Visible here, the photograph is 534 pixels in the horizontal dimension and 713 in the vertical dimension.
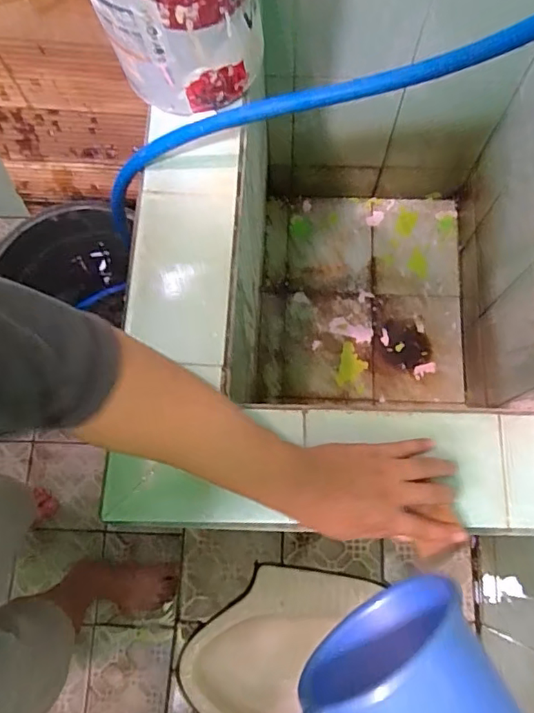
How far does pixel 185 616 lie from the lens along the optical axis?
3.559 feet

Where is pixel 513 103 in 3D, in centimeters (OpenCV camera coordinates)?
(48.7, -49.1, 107.7)

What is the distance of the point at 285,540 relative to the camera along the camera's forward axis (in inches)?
44.09

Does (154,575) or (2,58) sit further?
(154,575)

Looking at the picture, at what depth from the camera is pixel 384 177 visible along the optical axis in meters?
1.324

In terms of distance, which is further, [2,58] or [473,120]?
[473,120]

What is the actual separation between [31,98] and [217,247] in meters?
0.626

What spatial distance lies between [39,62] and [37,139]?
18.0 cm

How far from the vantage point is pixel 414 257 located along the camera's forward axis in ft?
4.415

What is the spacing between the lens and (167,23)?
1.785ft

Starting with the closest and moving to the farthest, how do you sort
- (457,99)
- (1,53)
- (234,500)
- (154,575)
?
1. (234,500)
2. (1,53)
3. (457,99)
4. (154,575)

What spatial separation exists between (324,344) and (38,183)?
28.35 inches

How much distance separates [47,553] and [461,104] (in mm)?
1362

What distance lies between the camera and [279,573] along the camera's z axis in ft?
3.621

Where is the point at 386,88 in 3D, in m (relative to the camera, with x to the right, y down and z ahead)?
(0.116, -0.255, 0.529)

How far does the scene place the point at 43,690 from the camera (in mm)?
735

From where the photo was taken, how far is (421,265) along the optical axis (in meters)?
1.344

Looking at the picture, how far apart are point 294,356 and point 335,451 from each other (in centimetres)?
77.2

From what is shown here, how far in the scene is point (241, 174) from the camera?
656mm

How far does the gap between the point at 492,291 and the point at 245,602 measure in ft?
2.695

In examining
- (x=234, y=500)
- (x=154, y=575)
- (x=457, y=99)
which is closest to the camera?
(x=234, y=500)

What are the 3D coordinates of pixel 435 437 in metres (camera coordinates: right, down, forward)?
(0.175, 0.086, 0.550)

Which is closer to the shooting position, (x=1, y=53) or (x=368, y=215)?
(x=1, y=53)
